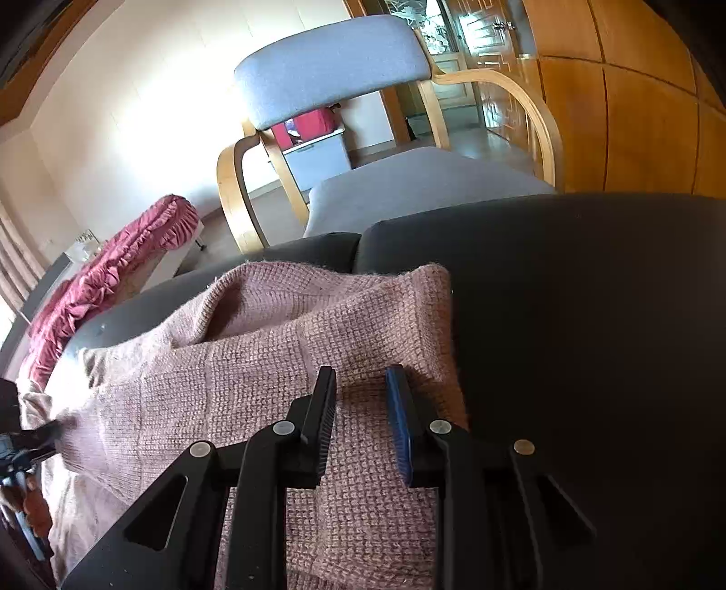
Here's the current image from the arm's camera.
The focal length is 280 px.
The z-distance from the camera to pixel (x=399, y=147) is 2040 millimetres.
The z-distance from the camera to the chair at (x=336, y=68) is 487 millimetres.
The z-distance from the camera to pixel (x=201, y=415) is 138 millimetres.
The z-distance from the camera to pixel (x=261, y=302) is 190 millimetres.
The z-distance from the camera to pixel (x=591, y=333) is 121 millimetres.
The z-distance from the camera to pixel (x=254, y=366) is 148 millimetres.
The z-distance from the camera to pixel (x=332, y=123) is 1634 millimetres.
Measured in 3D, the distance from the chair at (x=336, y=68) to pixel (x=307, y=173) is 1462 millimetres.
